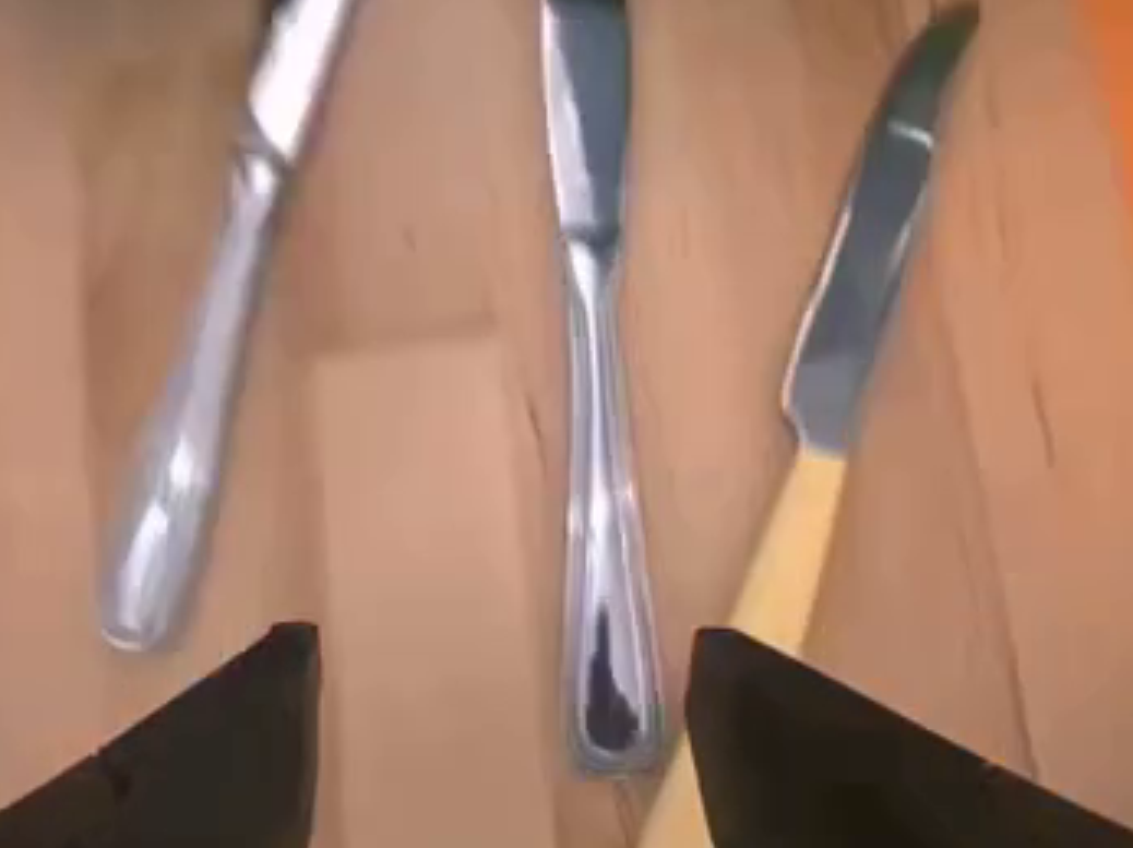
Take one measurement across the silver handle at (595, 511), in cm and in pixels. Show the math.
Actual size ≈ 11.3 cm
Opposite edges: (571, 237), (619, 772)
Size in pixels = √((619 - 571)² + (772 - 237)²) = 537 px
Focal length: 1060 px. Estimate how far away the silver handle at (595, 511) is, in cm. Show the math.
Depth = focal length · actual size / size in pixels = 1060 · 11.3 / 537 = 22.3 cm
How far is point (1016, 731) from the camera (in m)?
0.204
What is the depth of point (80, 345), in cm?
24.1
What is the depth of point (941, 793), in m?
0.070
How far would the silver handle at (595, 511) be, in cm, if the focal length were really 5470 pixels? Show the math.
Depth = focal length · actual size / size in pixels = 5470 · 11.3 / 537 = 115.1 cm
